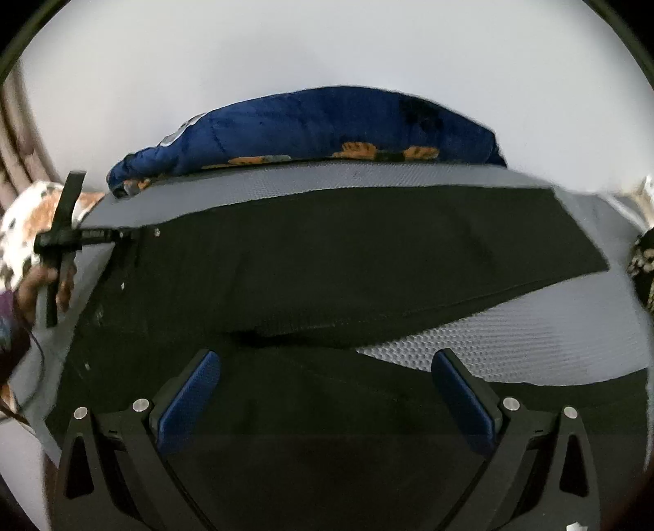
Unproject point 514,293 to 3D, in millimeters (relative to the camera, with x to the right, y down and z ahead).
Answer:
(195, 27, 207)

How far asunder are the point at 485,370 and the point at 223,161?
474mm

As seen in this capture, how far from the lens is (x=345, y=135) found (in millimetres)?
348

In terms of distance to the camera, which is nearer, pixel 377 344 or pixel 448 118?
pixel 377 344

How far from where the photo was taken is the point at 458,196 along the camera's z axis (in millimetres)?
310

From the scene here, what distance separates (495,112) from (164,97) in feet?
2.252

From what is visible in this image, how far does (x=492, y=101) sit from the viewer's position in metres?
0.323

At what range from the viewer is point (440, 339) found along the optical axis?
191 mm

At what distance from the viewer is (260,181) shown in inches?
14.68

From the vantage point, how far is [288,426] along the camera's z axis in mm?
153

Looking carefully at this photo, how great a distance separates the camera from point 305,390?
17.0cm

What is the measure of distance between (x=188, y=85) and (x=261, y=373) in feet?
1.814

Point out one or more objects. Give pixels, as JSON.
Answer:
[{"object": "grey mesh mat", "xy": [511, 331]}]

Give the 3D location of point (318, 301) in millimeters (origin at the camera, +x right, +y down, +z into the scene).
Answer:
(-7, 30, 209)

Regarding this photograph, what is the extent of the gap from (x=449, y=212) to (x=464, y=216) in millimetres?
21

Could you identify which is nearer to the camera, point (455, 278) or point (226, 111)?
point (455, 278)

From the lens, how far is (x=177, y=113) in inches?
16.26

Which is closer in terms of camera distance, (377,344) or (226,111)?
(377,344)
